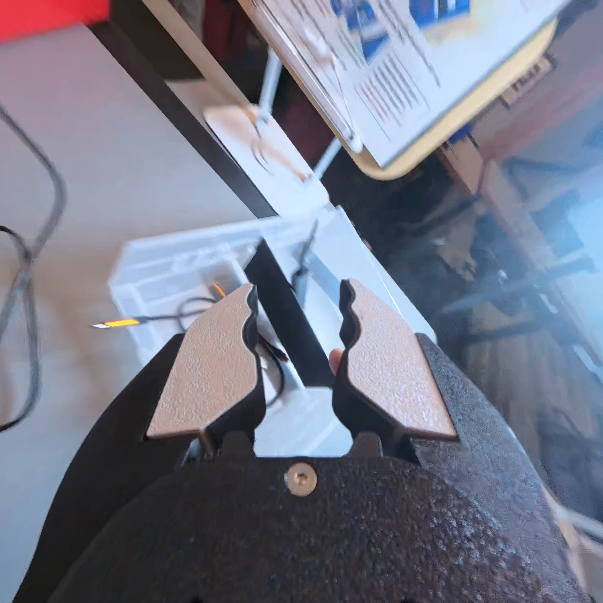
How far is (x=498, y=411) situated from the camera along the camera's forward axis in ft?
6.91

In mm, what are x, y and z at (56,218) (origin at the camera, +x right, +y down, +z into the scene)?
(-249, -84, 257)

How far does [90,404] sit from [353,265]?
1.134ft

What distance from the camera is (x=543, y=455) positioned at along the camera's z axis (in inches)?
89.28

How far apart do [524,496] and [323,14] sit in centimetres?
45.6

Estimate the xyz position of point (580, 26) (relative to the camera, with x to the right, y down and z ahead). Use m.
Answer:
(1.846, -1.817, 1.671)

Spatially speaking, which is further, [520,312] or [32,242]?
[520,312]

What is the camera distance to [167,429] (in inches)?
2.44

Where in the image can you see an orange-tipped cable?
(120,323)

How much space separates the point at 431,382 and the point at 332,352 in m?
0.17

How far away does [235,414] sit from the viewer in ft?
0.22

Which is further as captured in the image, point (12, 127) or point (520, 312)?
point (520, 312)

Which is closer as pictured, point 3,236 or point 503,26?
point 3,236

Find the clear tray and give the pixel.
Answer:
[156, 270]

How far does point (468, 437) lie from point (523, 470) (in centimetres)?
1.1

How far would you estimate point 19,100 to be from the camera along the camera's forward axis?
0.28 metres

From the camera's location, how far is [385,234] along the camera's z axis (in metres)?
2.04

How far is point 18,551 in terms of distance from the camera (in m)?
0.18

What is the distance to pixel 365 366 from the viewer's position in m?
0.08
